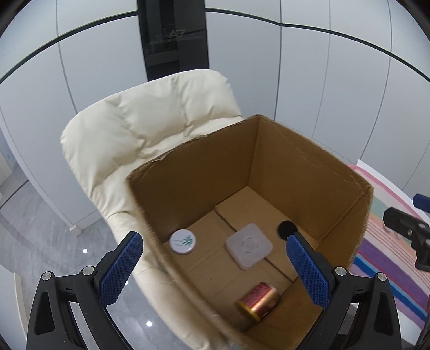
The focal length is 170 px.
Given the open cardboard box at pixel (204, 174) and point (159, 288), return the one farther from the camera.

open cardboard box at pixel (204, 174)

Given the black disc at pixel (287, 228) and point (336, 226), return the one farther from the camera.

black disc at pixel (287, 228)

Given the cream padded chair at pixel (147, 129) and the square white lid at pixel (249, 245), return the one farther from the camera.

cream padded chair

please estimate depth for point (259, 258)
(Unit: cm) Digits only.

30.9

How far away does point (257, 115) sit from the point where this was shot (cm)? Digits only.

34.0

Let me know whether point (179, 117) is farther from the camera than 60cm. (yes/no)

no

